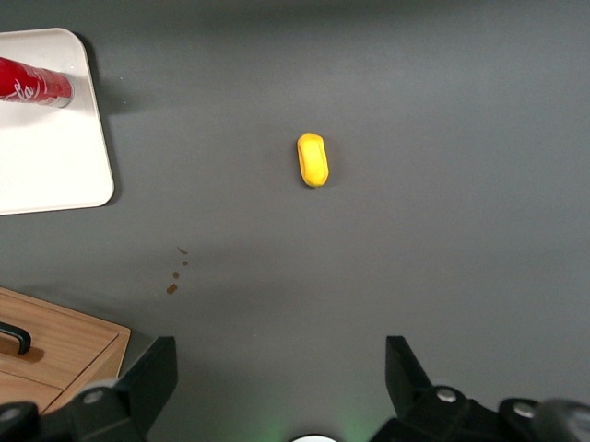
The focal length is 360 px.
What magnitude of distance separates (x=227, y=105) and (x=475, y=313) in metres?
0.56

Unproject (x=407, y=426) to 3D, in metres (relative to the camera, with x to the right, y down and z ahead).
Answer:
(0.024, 0.045, 0.077)

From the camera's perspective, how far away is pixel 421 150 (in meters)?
0.57

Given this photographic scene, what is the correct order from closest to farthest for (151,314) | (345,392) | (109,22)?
1. (109,22)
2. (151,314)
3. (345,392)

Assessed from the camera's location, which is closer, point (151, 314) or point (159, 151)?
point (159, 151)

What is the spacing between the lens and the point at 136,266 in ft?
2.00

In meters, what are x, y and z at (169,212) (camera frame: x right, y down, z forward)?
(-0.217, -0.015, 0.590)

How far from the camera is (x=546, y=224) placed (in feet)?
1.98

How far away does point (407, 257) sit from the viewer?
61.4 centimetres

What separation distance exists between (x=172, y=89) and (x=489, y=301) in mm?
648

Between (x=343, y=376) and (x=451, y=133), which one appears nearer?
(x=451, y=133)

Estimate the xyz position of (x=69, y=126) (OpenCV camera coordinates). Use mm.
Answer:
(-363, -150, 556)

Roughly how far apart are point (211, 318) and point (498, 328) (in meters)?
0.52

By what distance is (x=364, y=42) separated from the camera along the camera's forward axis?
53.5 cm

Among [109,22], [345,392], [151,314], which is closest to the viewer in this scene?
[109,22]

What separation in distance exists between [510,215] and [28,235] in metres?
0.82

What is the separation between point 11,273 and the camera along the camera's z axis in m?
0.61

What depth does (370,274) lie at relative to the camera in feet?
2.04

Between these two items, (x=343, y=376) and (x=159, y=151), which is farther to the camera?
(x=343, y=376)

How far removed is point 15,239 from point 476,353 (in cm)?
84.4

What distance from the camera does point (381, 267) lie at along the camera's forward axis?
0.62 meters

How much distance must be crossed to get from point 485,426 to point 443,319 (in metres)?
0.60

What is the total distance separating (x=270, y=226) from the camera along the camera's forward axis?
0.60 metres
